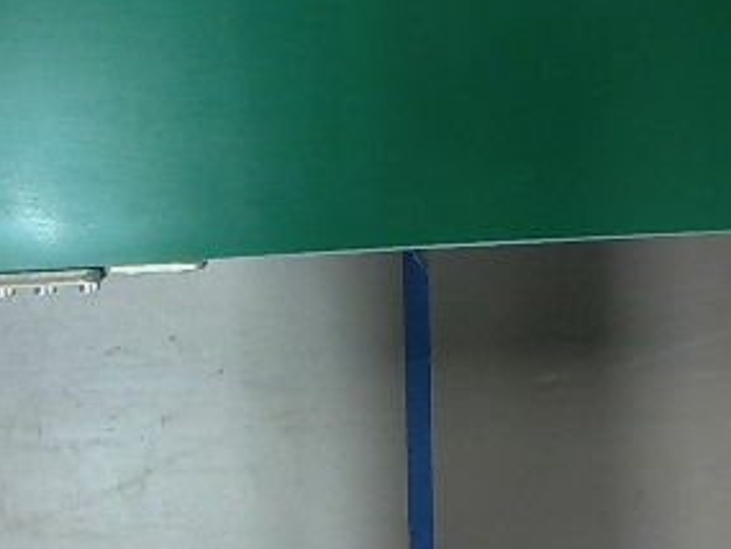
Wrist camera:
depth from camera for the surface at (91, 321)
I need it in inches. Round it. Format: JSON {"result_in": 18}
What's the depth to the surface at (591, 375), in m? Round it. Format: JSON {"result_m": 0.48}
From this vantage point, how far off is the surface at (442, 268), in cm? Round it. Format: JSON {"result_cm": 47}
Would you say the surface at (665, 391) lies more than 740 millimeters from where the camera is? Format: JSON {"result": false}
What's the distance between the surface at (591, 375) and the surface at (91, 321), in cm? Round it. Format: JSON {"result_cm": 20}
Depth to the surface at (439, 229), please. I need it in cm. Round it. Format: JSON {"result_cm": 39}
